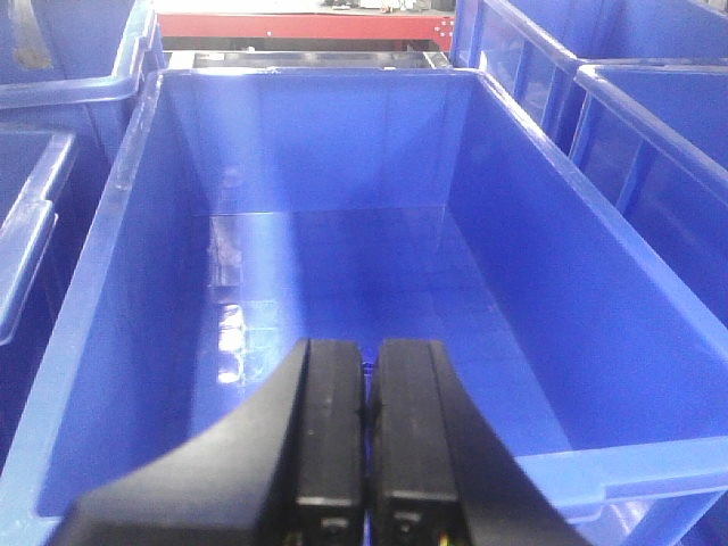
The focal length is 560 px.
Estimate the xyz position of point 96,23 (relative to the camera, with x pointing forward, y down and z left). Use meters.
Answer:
(0.746, -0.296, 0.336)

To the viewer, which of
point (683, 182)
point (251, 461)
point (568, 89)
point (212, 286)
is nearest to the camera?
point (251, 461)

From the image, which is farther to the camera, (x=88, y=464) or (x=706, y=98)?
(x=706, y=98)

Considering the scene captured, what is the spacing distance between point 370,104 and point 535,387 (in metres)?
0.332

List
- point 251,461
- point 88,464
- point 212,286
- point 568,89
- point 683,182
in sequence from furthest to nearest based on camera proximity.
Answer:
point 568,89 → point 212,286 → point 683,182 → point 88,464 → point 251,461

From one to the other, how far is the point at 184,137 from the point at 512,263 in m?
0.360

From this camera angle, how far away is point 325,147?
2.066 feet

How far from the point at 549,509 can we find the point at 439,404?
28 mm

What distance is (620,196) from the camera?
0.562m

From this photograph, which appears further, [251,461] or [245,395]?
[245,395]

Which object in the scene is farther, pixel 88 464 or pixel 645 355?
pixel 645 355

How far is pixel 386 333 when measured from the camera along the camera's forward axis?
52.3 centimetres

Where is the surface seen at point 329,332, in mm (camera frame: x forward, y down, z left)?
(519, 79, 20)

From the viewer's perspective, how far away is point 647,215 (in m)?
0.538

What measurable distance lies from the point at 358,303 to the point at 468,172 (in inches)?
7.81

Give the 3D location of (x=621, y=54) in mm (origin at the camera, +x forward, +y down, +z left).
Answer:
(1074, -368, -512)

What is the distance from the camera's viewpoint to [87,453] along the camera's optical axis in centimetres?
26.9

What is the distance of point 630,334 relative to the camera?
365 millimetres

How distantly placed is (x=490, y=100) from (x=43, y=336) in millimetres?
448

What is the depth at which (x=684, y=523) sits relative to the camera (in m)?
0.285

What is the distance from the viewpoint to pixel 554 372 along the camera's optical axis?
456mm

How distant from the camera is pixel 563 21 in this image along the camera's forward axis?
1.091m

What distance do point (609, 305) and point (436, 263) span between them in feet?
0.785
